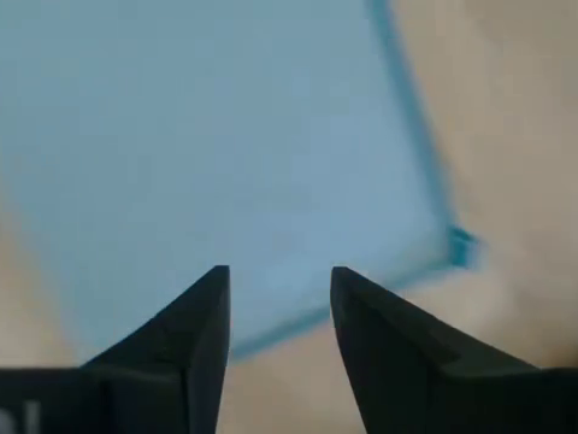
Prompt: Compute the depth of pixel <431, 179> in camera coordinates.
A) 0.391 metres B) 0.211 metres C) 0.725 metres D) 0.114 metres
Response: B) 0.211 metres

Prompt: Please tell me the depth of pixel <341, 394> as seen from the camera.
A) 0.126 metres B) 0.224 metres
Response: B) 0.224 metres

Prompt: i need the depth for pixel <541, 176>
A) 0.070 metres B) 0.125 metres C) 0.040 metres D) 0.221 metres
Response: D) 0.221 metres

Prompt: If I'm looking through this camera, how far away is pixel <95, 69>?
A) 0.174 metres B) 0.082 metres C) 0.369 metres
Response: A) 0.174 metres

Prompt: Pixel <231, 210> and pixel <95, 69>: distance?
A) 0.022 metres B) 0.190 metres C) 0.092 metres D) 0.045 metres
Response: C) 0.092 metres

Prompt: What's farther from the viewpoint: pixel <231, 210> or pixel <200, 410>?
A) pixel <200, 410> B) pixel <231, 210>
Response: B) pixel <231, 210>

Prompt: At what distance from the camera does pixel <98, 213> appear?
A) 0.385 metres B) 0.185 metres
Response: B) 0.185 metres

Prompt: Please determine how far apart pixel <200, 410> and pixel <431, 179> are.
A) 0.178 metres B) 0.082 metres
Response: A) 0.178 metres

